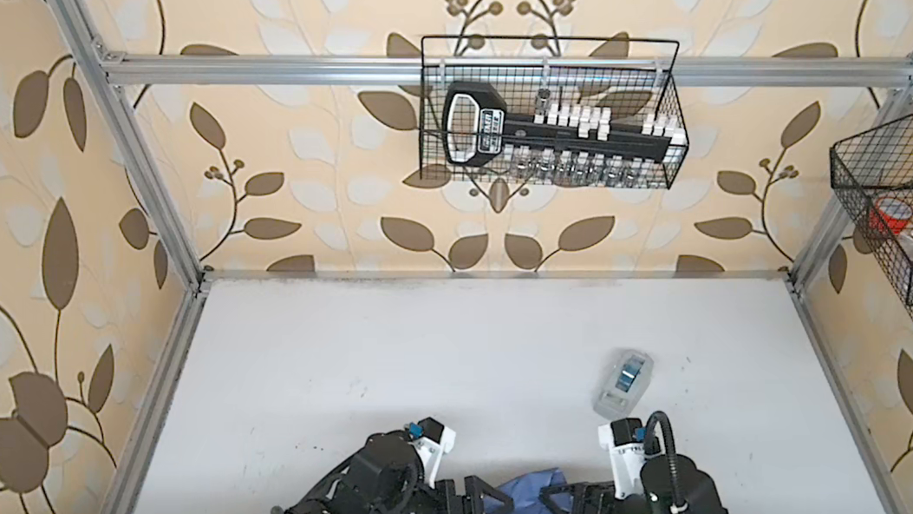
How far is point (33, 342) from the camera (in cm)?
81.2
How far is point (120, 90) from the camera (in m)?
0.97
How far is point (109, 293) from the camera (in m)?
1.00
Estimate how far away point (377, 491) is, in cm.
68.1
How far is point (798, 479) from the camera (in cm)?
95.7
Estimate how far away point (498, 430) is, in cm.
103.2
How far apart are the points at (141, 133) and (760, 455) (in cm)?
110.8
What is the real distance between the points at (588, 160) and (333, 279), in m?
0.55
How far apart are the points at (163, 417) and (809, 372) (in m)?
1.09
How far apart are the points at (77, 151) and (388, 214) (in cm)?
49.0
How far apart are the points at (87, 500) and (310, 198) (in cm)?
59.7
